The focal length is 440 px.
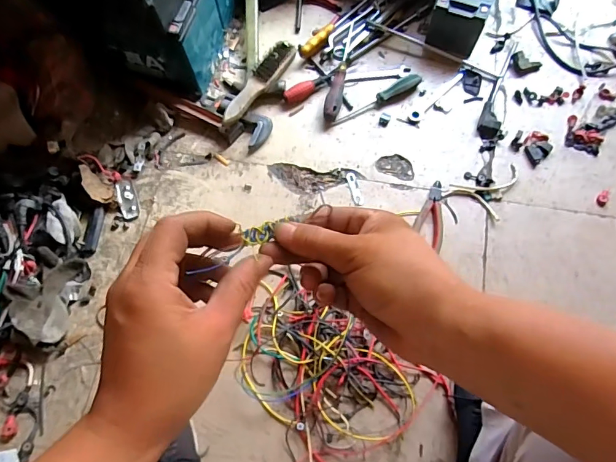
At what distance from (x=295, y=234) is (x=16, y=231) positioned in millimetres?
637

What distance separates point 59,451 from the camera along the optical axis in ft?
0.743

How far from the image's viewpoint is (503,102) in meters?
0.843

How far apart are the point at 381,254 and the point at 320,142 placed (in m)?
0.612

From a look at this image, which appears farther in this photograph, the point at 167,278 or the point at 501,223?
the point at 501,223

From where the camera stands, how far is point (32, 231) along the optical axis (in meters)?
0.749

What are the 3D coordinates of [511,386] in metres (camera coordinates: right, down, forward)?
(0.107, 0.082, 0.230)

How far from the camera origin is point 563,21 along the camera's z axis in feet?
2.949

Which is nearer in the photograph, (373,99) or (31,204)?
(31,204)

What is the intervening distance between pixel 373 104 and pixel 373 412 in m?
0.554

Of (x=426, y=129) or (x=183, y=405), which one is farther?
(x=426, y=129)

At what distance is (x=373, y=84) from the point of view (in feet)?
2.849

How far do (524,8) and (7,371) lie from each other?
1180 millimetres

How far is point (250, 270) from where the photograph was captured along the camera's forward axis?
27.0 cm

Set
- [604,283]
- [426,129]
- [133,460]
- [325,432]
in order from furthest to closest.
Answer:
[426,129]
[604,283]
[325,432]
[133,460]

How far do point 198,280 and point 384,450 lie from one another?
487 millimetres

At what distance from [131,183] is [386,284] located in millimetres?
685

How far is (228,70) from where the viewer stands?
35.32 inches

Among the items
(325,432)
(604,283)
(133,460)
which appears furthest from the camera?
(604,283)

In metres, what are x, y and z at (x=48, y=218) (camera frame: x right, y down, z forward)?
(-0.441, -0.021, 0.746)

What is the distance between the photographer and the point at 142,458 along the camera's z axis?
9.01 inches

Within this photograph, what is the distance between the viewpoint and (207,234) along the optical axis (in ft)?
0.888

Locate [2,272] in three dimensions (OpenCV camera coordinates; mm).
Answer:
(-477, 65, 685)
